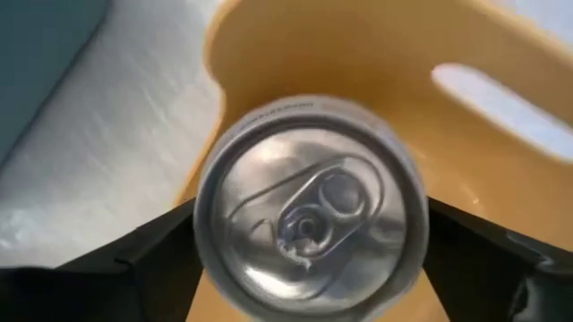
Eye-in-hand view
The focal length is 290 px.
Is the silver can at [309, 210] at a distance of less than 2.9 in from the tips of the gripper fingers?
yes
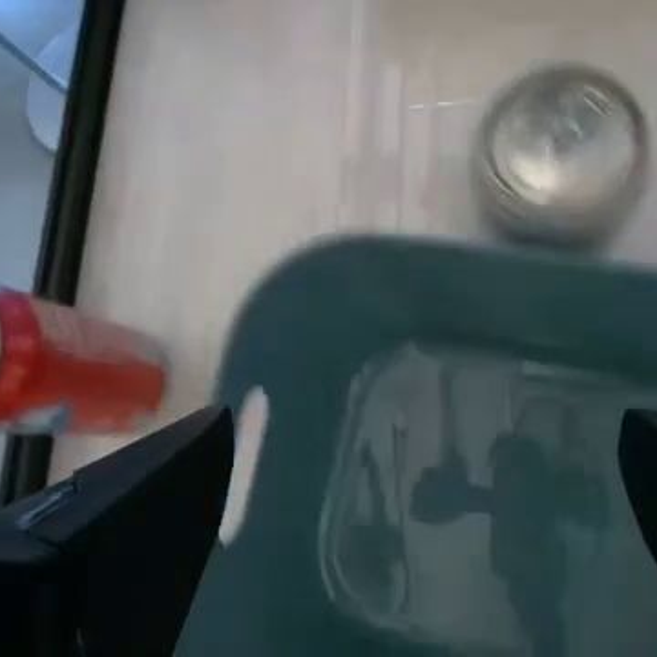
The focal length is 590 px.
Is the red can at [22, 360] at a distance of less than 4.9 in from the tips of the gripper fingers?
no
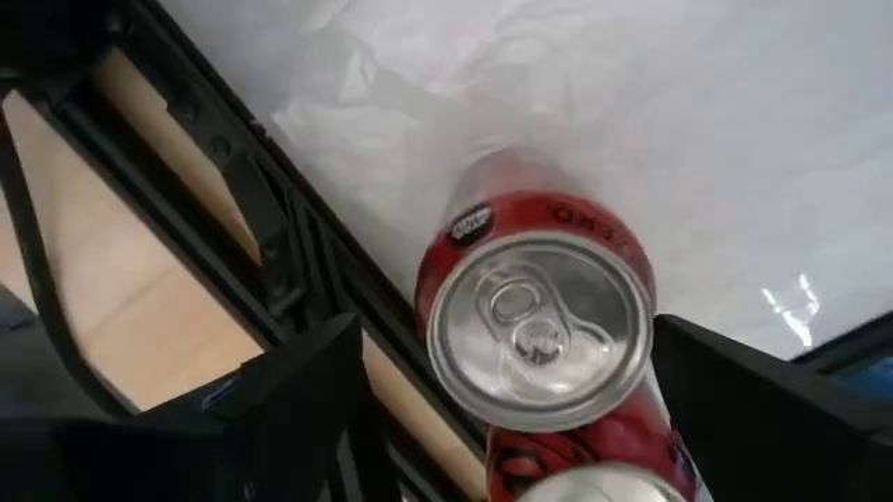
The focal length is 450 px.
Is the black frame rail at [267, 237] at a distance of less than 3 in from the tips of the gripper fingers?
no
